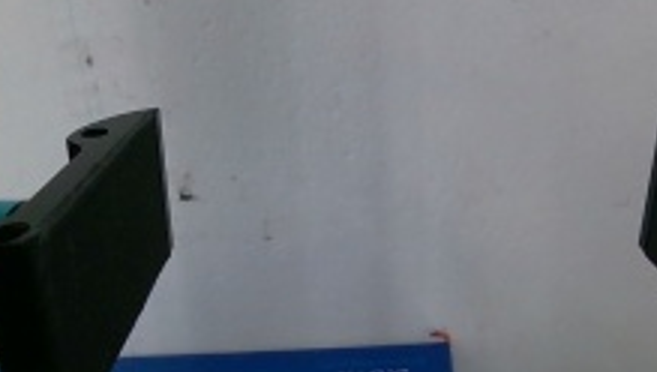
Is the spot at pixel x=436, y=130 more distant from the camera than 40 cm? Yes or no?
No

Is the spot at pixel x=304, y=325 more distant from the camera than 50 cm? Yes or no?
No

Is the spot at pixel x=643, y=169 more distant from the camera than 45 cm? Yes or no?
No

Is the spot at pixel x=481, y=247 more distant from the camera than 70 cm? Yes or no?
No

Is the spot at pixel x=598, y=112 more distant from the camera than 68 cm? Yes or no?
No

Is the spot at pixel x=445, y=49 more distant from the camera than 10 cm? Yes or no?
Yes

